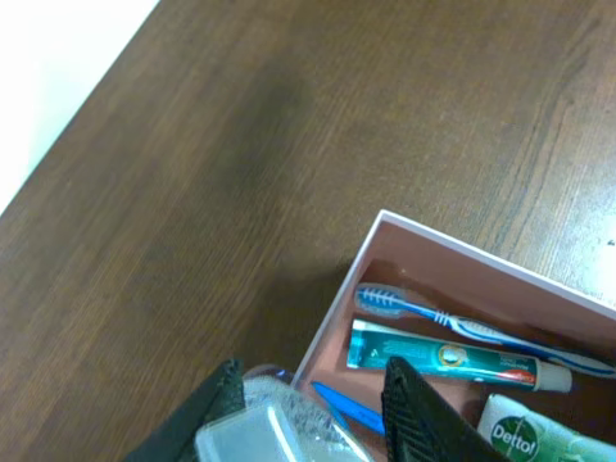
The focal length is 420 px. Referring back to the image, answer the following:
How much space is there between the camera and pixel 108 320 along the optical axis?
0.35 m

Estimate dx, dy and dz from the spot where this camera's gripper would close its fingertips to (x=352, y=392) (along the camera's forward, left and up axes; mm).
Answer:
(205, -31, -83)

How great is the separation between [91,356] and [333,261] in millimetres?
209

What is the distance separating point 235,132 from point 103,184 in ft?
0.43

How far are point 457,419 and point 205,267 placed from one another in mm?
304

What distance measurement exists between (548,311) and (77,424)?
0.35 meters

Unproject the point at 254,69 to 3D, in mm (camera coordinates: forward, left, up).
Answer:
(415, 53, 160)

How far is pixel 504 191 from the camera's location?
1.109ft

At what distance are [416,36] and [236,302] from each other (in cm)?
30.4

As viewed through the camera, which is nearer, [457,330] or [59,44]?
[457,330]

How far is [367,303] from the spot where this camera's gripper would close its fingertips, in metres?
0.21

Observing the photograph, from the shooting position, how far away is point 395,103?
38.1 cm

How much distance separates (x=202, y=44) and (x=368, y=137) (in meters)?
0.21

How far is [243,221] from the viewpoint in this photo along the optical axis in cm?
36.0

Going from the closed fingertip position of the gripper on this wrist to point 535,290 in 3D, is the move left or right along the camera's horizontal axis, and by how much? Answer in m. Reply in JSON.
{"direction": "right", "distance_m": 0.130}

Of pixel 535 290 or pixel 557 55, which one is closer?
pixel 535 290

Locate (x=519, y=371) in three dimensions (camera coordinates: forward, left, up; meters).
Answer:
(0.275, -0.142, -0.095)

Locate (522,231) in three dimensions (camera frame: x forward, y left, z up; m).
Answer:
(0.325, -0.170, 0.000)

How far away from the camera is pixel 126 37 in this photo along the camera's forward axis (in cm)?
44.2

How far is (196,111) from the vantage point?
407mm

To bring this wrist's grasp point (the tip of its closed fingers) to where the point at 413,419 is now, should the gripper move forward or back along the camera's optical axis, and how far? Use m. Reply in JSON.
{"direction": "back", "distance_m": 0.028}

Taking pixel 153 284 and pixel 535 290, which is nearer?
pixel 535 290

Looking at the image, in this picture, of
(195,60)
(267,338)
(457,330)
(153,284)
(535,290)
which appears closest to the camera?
(535,290)

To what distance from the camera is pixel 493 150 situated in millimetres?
352

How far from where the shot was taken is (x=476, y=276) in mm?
261

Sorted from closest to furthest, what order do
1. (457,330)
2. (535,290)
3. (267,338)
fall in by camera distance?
(535,290)
(457,330)
(267,338)

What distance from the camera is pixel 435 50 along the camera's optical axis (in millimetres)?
394
